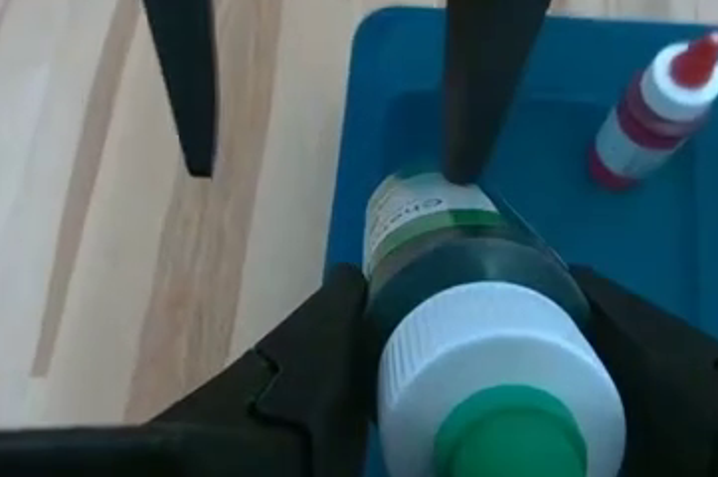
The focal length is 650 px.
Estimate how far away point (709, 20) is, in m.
0.361
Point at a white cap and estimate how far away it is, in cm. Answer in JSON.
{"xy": [484, 338], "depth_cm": 6.6}
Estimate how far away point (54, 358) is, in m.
0.320
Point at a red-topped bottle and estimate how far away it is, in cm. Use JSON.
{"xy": [653, 116], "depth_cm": 25.5}
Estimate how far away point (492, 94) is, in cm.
11.7
